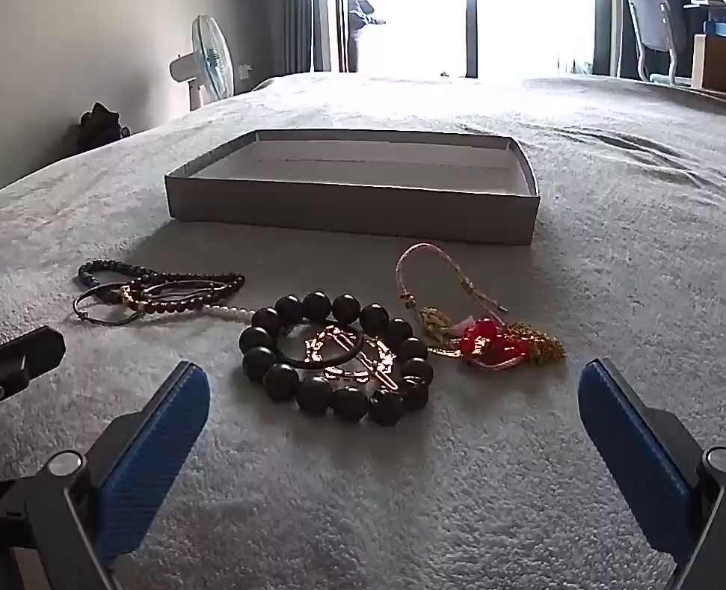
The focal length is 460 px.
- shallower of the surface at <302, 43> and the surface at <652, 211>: The surface at <652, 211>.
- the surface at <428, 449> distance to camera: 16.5 centimeters.
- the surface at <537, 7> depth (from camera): 220.5 centimeters.
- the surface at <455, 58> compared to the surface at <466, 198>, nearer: The surface at <466, 198>.
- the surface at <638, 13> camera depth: 117.6 centimeters.
